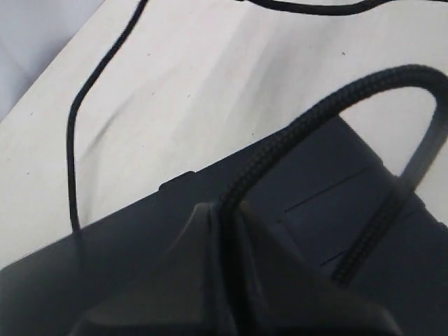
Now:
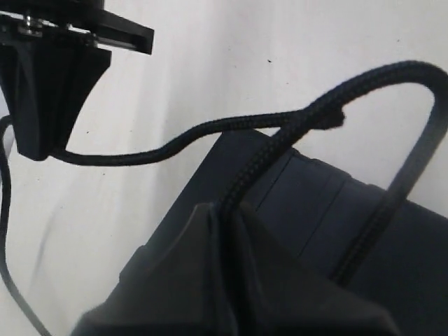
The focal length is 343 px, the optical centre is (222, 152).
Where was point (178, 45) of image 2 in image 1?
[258, 15]
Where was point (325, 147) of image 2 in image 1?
[373, 137]
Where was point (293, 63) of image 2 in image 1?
[363, 63]
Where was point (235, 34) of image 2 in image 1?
[316, 24]
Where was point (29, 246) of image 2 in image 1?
[56, 130]
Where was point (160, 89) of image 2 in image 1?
[230, 44]
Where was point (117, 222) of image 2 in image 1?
[153, 137]
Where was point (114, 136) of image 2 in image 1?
[172, 67]
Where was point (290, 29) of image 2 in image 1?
[368, 36]
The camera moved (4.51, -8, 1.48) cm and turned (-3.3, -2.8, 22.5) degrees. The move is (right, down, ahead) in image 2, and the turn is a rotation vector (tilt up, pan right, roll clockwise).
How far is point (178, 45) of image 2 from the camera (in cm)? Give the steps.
In image 1: (258, 15)
Lens distortion: small
Corrected for the turn = (258, 15) rotated by (3.3, 2.8, -22.5) degrees = (215, -15)
Shift in y = -15 - 45 = -60 px
Pixels from centre = -15 - 152 = -167 px
Depth = (focal length * move down - pixels from centre * move ahead) / shift = (343 * (-8) - (-167) * 1.48) / (-60) = (-2744 - (-247.16)) / (-60) = -2496.84 / (-60) = 41.6 cm
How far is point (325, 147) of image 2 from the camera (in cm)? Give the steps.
In image 1: (373, 137)
Lens distortion: small
Corrected for the turn = (373, 137) rotated by (3.3, 2.8, -22.5) degrees = (373, 55)
Shift in y = 55 - 147 = -92 px
Pixels from centre = 55 - 152 = -97 px
Depth = (focal length * move down - pixels from centre * move ahead) / shift = (343 * (-8) - (-97) * 1.48) / (-92) = (-2744 - (-143.56)) / (-92) = -2600.44 / (-92) = 28.3 cm
